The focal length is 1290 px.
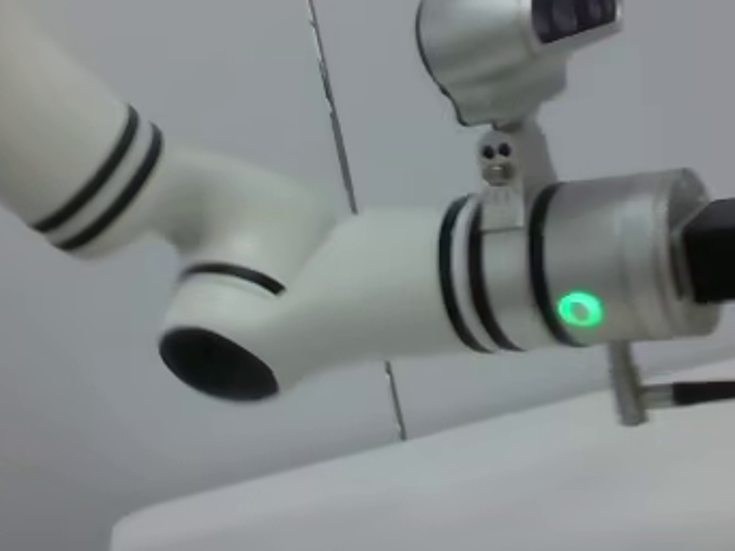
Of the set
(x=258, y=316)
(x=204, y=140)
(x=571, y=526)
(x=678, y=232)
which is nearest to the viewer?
(x=678, y=232)

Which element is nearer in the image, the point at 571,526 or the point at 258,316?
the point at 258,316

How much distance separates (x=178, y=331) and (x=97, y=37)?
342 millimetres

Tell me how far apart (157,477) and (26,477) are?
8.0cm

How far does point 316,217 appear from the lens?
1.746 feet

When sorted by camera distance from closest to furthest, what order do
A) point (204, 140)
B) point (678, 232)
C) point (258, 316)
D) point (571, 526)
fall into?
point (678, 232) < point (258, 316) < point (571, 526) < point (204, 140)

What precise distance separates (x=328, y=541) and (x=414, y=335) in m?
0.220

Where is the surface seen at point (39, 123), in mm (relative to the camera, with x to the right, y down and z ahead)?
(-123, -57, 485)

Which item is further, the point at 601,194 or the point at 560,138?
the point at 560,138

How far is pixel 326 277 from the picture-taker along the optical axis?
510mm

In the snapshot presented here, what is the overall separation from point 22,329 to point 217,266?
1.090ft

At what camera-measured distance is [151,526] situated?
2.524 ft

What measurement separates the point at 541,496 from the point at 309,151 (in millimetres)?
270

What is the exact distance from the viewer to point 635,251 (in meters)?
0.455

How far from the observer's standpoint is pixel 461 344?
0.500 meters

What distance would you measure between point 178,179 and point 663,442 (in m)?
0.348

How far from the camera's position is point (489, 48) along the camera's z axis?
45.3 centimetres

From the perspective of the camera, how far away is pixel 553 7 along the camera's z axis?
0.453 m

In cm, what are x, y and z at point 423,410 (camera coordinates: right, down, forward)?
(3.7, 8.8, 85.5)

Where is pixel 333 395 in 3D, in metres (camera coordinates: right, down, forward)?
(-0.022, 0.078, 0.844)

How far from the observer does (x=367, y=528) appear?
2.266ft

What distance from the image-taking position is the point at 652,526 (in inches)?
24.28

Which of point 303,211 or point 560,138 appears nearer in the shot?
point 303,211
